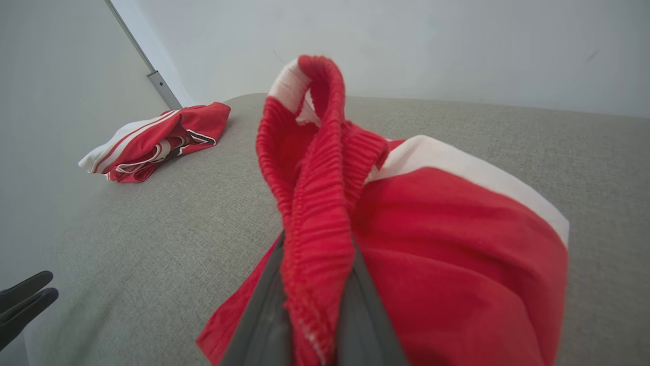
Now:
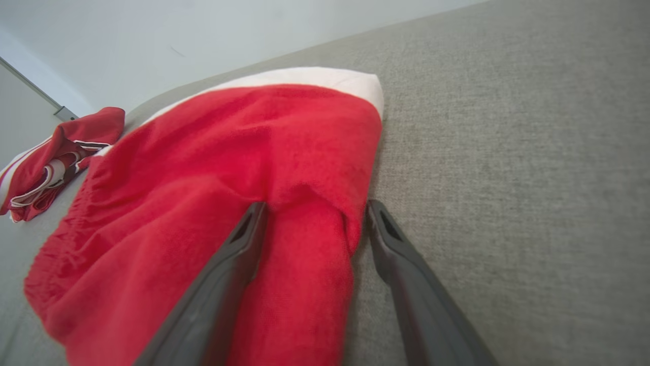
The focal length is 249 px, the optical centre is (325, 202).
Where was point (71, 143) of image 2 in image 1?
[183, 129]
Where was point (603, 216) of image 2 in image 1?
out of view
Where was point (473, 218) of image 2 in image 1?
out of view
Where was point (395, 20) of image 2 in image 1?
[506, 88]
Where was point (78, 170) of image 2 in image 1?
[180, 153]
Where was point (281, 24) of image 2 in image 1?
[388, 60]
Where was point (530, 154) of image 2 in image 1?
out of view
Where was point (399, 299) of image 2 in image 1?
on the gripper
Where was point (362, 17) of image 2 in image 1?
[473, 76]
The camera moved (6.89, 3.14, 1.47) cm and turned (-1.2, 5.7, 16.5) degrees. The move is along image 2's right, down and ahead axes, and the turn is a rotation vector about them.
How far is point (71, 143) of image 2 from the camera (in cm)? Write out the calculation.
In image 1: (183, 129)
Lens distortion: too large to triangulate
Depth ~ 29.0 cm
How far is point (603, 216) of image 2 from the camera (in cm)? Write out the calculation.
In image 1: out of view, so can't triangulate
Depth ~ 7.1 cm
